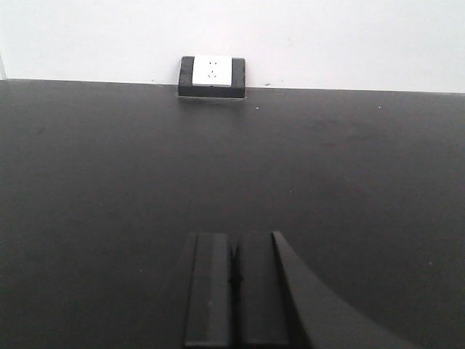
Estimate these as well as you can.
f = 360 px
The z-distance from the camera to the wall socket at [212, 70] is 79.4 cm.
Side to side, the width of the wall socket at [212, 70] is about 8.5 cm.
